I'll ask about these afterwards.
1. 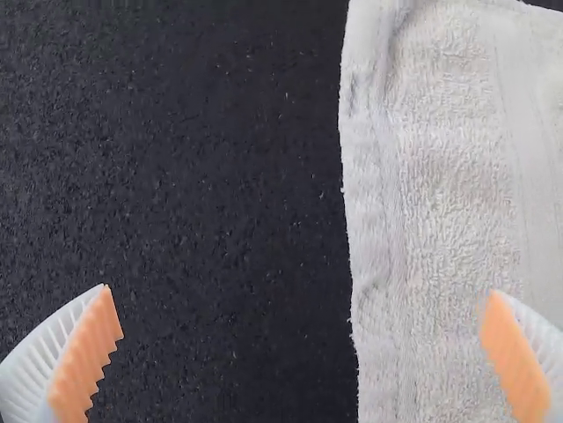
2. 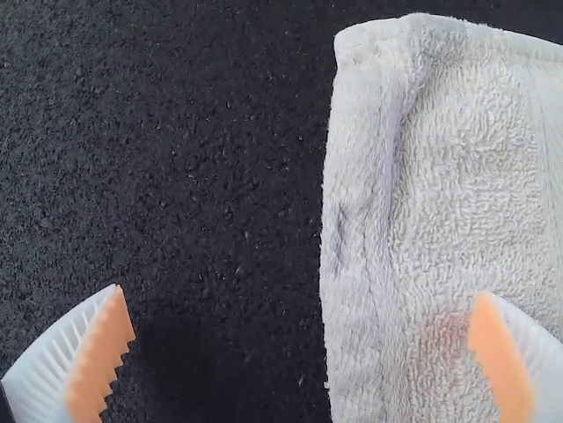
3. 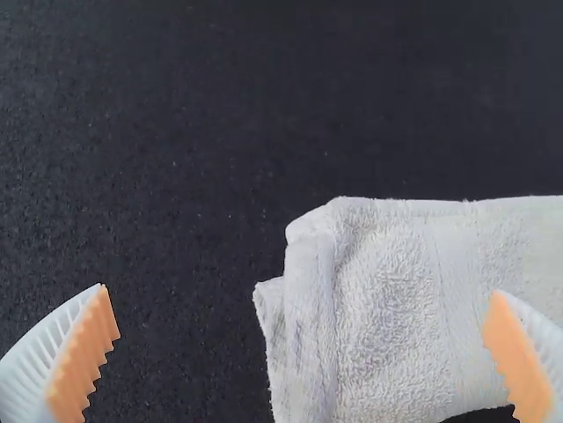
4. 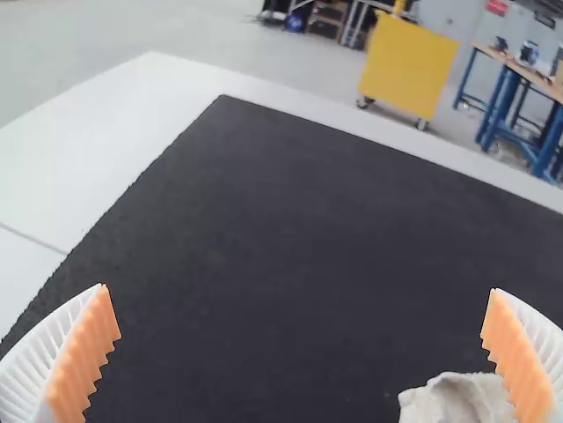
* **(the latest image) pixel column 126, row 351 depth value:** 31.3 cm
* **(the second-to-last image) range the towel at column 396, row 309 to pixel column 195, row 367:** 8.9 cm
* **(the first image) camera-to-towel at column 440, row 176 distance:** 16.5 cm
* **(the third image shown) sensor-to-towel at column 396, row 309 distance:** 20.2 cm
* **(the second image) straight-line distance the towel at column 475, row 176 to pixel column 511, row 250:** 2.2 cm
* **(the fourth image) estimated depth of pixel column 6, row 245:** 35.5 cm
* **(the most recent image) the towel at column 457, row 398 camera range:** 34.5 cm
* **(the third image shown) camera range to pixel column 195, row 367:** 19.1 cm
